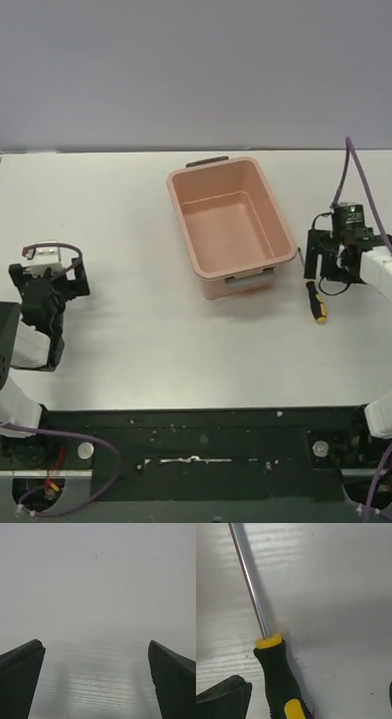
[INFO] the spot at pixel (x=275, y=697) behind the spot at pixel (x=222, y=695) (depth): 8 centimeters
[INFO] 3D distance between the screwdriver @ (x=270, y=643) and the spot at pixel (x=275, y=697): 4 centimeters
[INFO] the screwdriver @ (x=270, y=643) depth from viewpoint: 19 centimeters
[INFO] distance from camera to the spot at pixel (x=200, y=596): 20 centimeters
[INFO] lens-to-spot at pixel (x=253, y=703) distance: 21 centimeters
